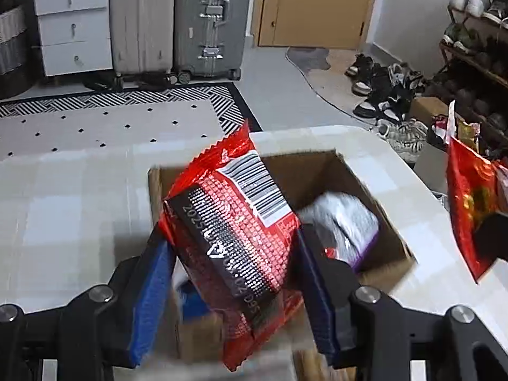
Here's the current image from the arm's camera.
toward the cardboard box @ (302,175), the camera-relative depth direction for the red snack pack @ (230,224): farther
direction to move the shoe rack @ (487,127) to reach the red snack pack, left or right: left
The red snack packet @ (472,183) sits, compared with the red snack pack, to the right in the photo.
